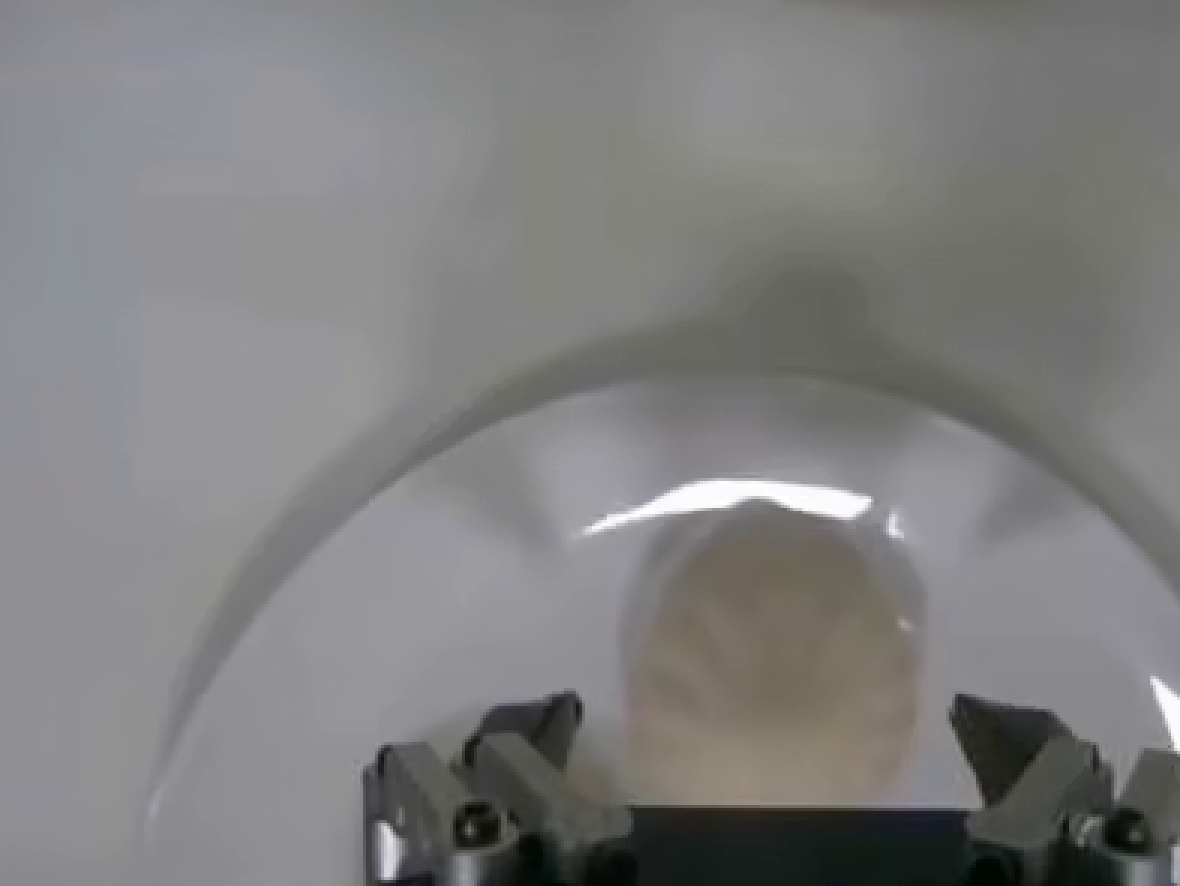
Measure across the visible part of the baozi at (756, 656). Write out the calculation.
Actual size ≈ 8.2 cm
Endpoints: (629, 656), (917, 656)
Size in the image = 917 - 629 = 288 px
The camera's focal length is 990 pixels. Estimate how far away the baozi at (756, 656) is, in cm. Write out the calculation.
Depth = focal length * actual size / size in the image = 990 * 8.2 / 288 = 28.2 cm
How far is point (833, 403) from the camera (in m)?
0.270
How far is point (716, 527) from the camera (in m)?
0.274
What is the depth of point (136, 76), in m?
0.278
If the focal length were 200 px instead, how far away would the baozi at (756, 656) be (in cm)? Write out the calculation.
Depth = focal length * actual size / size in the image = 200 * 8.2 / 288 = 5.7 cm
